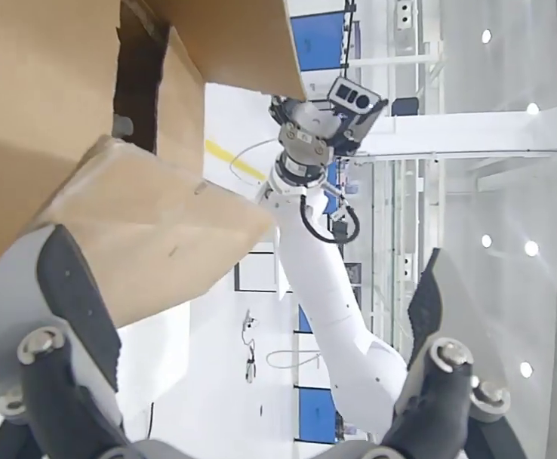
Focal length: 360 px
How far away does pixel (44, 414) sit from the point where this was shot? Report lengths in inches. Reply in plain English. The distance between the lens and pixel (44, 414) is 2.6 inches.
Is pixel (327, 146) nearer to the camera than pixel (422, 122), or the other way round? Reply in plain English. Of pixel (327, 146) and pixel (422, 122), the one nearer the lens is pixel (327, 146).
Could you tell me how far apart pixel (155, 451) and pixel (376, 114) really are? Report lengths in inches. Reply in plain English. The Euclidean distance from pixel (155, 451) to pixel (376, 114) measures 19.1 inches.
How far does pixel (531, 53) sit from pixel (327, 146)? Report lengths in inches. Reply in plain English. The 3D distance between pixel (327, 146) and pixel (531, 53) comes to 248.6 inches.
